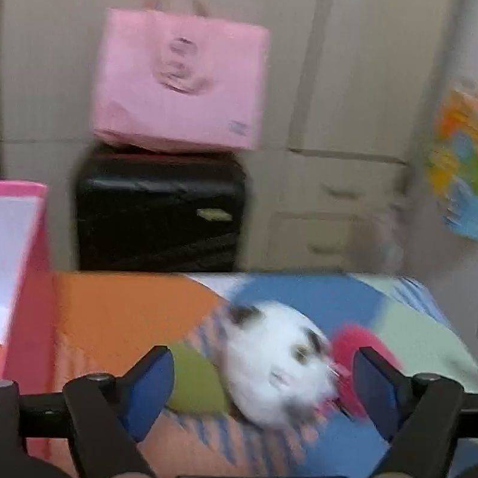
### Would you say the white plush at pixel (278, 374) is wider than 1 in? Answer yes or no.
Yes

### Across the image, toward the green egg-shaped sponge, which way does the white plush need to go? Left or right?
Left

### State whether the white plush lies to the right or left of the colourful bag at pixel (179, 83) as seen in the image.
Right

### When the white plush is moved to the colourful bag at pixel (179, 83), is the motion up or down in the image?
Up

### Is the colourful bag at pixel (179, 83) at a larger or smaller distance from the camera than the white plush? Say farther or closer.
Farther

